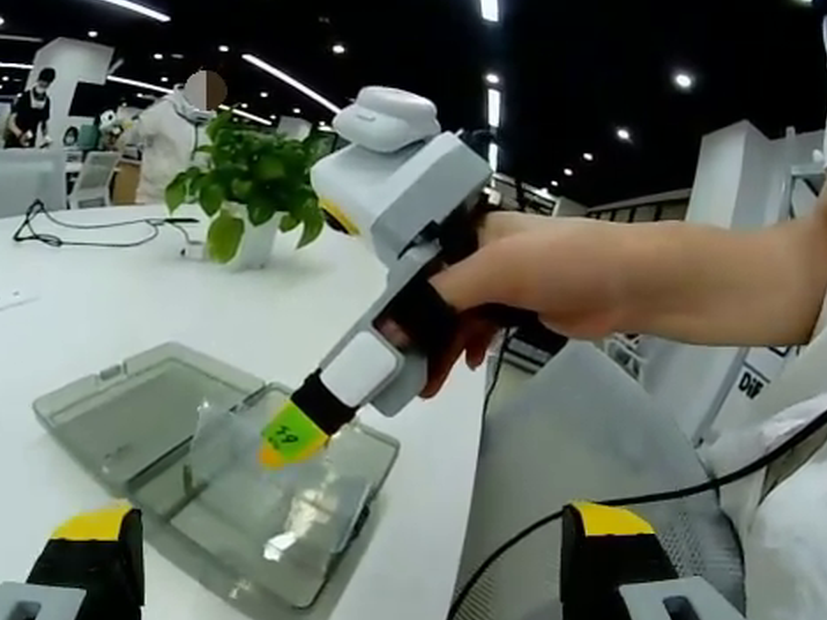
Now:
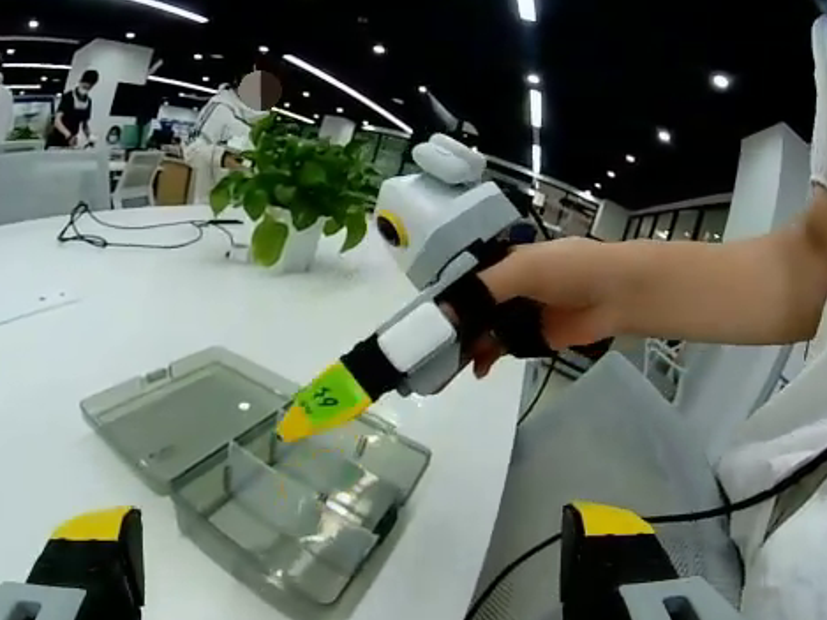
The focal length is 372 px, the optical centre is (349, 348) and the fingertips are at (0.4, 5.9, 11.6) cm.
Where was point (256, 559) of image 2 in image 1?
[223, 563]
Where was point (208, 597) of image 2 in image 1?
[177, 603]
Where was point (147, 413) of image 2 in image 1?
[102, 411]
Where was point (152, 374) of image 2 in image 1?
[106, 371]
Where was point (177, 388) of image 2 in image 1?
[133, 385]
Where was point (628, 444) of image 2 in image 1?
[601, 429]
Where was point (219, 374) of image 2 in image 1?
[176, 370]
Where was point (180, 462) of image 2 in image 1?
[137, 462]
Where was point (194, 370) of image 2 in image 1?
[150, 367]
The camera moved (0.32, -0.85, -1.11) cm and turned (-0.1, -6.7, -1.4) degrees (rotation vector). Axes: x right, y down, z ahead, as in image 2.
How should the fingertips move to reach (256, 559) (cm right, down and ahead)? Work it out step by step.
Same point in image 1: (223, 563)
Lens distortion: too large to triangulate
Depth by eye ≈ 16.7 cm
Right of the camera ≈ -4.8 cm
Down from the camera ≈ 11.0 cm
From the fingertips = (right, down, depth) - fingertips = (-4.8, 11.0, 16.7) - (0.4, 5.9, 11.6) = (-5.2, 5.1, 5.1) cm
Between the fingers? no
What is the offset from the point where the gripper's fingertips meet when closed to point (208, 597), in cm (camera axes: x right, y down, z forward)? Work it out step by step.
Same point in image 1: (177, 603)
Lens distortion: too large to triangulate
Depth by eye ≈ 16.9 cm
Right of the camera ≈ -8.1 cm
Down from the camera ≈ 14.5 cm
From the fingertips = (right, down, depth) - fingertips = (-8.1, 14.5, 16.9) - (0.4, 5.9, 11.6) = (-8.5, 8.6, 5.3) cm
Between the fingers? no
